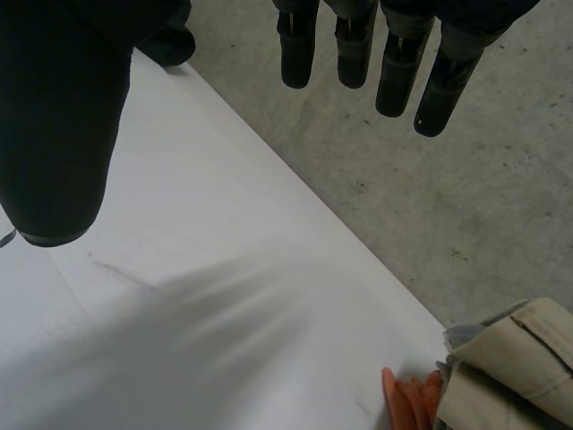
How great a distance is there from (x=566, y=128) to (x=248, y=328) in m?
0.568

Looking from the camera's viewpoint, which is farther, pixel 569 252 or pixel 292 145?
pixel 292 145

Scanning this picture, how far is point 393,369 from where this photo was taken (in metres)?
0.373

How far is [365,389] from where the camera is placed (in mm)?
311

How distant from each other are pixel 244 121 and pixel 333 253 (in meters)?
0.398

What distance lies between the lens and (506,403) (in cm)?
19.4

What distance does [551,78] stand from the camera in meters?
0.534

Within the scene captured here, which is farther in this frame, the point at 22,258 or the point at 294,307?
the point at 294,307

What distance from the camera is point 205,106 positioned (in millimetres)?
645

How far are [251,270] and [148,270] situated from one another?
0.109 m

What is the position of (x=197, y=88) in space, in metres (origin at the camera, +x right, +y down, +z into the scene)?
(-0.173, -0.249, 0.708)

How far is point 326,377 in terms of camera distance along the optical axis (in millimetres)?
286

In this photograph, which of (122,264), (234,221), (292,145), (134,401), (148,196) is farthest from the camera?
(292,145)

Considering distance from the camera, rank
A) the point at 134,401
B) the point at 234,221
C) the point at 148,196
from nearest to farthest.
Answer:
the point at 134,401
the point at 148,196
the point at 234,221

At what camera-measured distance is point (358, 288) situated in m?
0.480

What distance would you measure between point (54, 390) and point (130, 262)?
9.7 cm

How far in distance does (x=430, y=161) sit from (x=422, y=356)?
0.330 meters

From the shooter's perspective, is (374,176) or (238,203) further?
(374,176)

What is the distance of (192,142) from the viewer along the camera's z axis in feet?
1.538

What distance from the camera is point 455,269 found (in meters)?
0.609

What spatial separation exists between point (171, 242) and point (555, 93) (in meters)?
0.600

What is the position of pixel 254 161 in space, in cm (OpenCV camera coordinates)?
(-4.8, -8.4, 59.3)

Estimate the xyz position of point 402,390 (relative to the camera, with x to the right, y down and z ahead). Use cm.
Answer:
(11.0, 16.5, 32.5)
